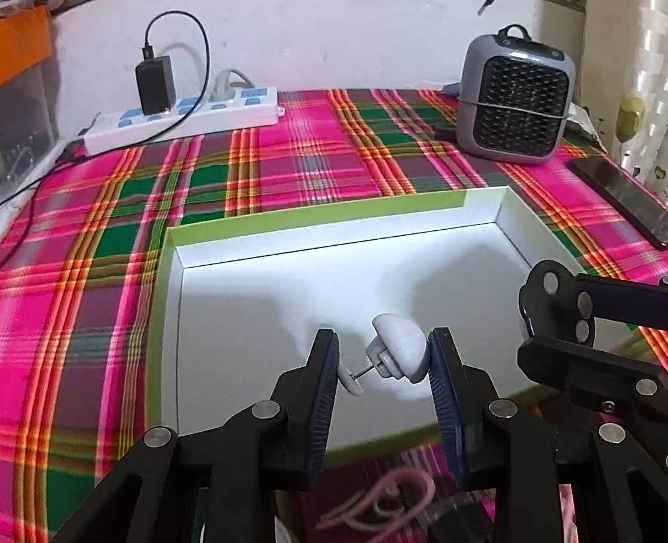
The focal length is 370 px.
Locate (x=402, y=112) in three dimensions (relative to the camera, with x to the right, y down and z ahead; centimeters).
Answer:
(8.7, -20.8, 43.9)

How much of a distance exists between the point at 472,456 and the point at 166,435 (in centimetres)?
6.9

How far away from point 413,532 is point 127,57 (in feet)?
1.967

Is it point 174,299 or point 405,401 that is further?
point 174,299

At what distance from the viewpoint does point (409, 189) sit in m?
0.305

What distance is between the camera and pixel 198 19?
1.279 feet

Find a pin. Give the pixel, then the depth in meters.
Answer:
(396,357), 0.109 meters

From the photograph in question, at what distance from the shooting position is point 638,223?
0.269 meters

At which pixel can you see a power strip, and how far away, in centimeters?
(228, 116), 38.4 centimeters

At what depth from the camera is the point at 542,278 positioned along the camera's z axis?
0.123m

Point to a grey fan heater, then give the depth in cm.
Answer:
[513, 96], 29.2 cm

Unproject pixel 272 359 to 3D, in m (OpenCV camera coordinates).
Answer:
(-0.034, 0.047, 0.190)

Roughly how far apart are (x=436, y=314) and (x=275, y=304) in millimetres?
96

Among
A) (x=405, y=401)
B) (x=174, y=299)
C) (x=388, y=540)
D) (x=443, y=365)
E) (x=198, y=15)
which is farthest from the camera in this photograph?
(x=198, y=15)

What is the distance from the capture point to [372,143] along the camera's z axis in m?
0.369

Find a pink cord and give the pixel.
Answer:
(382, 502)

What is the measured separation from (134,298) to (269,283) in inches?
3.77

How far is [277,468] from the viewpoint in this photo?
70 mm

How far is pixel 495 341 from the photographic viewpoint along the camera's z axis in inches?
7.68

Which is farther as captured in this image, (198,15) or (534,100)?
(198,15)

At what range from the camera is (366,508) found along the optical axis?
126mm

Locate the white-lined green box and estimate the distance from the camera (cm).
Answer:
[321, 230], 23.8 cm
